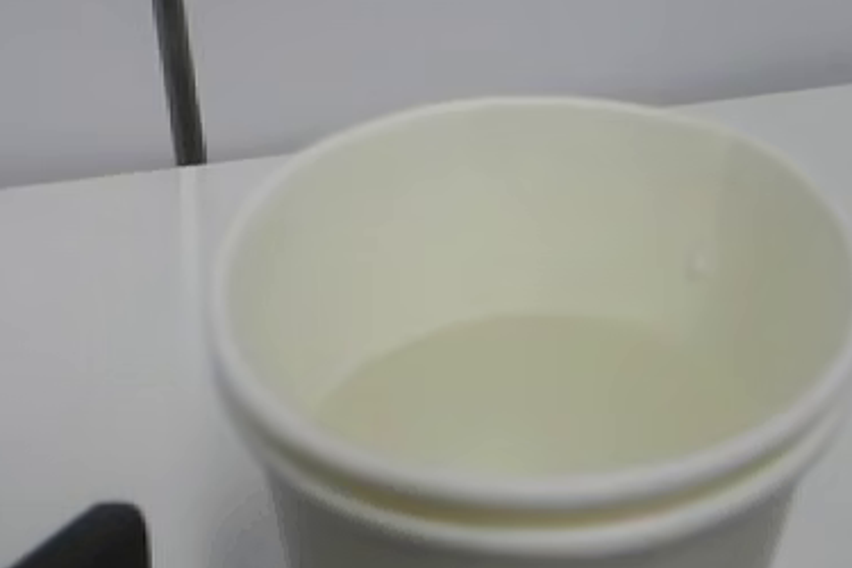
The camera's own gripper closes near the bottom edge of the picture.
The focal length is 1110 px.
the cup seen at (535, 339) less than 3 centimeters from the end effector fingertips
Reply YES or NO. NO
